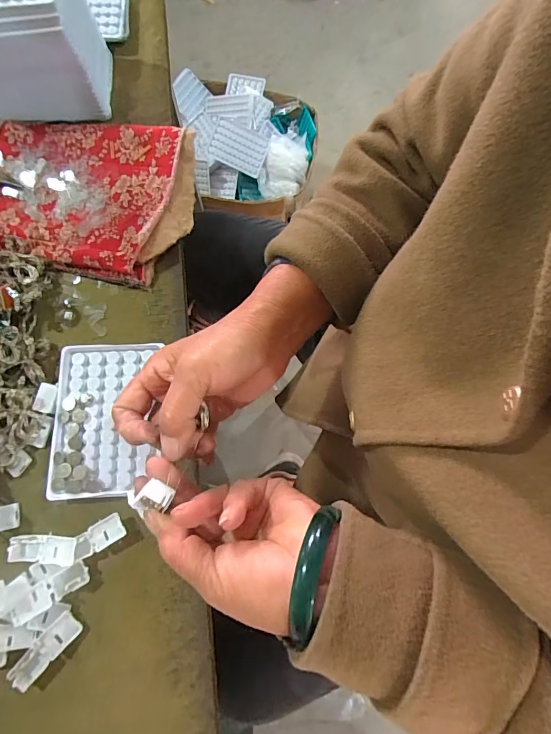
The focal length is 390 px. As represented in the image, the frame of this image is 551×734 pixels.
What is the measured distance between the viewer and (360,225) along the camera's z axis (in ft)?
0.893

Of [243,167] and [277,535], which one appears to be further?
[243,167]

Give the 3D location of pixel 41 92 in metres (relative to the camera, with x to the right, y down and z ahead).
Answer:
(-0.239, -0.281, 0.360)

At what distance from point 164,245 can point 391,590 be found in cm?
31.9

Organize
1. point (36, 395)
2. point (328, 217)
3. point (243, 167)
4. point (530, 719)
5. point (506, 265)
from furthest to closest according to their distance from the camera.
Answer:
point (243, 167) > point (36, 395) > point (328, 217) > point (530, 719) > point (506, 265)

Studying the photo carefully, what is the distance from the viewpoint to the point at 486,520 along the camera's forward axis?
20.1cm

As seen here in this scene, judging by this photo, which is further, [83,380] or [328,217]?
[83,380]

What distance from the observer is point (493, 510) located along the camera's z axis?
0.202 m

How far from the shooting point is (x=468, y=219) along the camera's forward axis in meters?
0.187

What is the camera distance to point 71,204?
1.211 feet

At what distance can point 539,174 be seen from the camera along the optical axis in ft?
0.547

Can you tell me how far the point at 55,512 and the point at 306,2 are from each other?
1.734m

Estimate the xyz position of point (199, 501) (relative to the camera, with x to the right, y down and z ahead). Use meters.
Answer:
(-0.044, 0.075, 0.235)

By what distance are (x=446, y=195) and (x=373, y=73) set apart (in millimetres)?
1426

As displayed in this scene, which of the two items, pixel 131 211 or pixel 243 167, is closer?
pixel 131 211

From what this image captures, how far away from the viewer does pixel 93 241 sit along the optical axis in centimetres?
36.4

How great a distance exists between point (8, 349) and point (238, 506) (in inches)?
10.13

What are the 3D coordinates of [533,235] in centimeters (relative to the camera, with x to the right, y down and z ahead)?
(11.7, -6.1, 17.8)

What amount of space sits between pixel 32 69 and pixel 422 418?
1.499 ft

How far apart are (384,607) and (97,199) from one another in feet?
1.320

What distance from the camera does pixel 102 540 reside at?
1.074ft

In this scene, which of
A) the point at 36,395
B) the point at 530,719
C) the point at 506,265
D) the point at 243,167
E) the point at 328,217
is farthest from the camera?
the point at 243,167

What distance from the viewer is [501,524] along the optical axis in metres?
0.197
